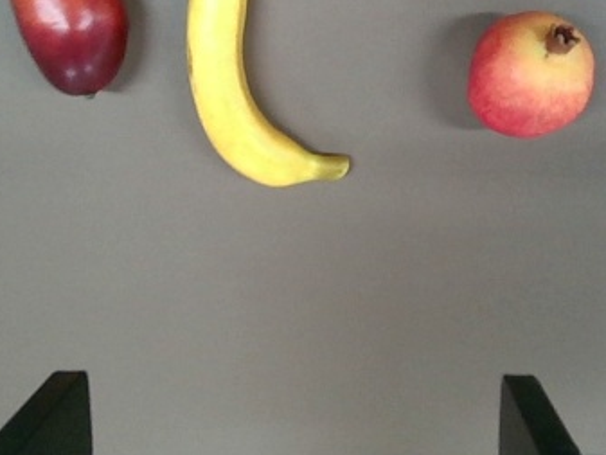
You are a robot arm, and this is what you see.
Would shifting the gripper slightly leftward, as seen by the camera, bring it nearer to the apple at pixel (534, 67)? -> no
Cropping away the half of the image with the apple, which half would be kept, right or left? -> left
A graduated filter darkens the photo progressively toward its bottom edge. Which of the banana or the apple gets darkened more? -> the banana
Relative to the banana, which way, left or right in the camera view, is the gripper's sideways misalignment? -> right
